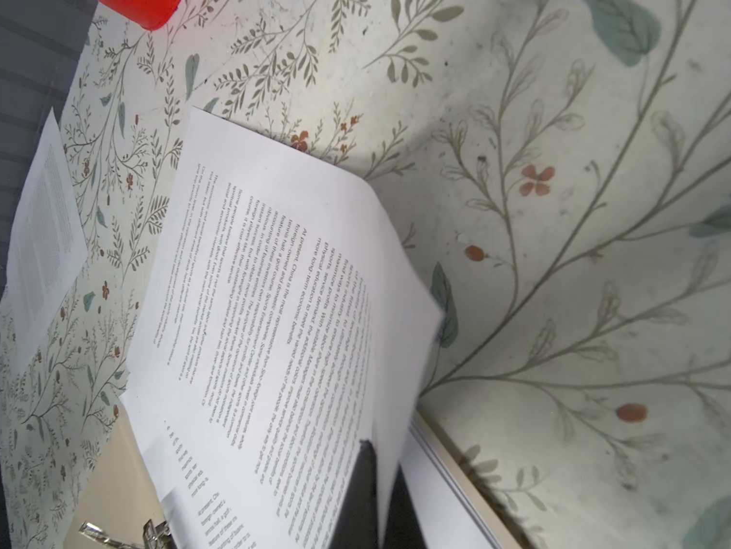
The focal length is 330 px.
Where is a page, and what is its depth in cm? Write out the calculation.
Position in the image: (46, 258)
Opposite edges: (32, 357), (63, 147)
Span in pixels = sqrt((63 - 32)^2 + (357 - 147)^2) = 212 px
Physical span ≈ 27.7 cm
Depth = focal length * physical span / span in pixels = 330 * 27.7 / 212 = 43.1 cm
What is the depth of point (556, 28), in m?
0.12
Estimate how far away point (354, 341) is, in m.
0.16
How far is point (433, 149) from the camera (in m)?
0.14
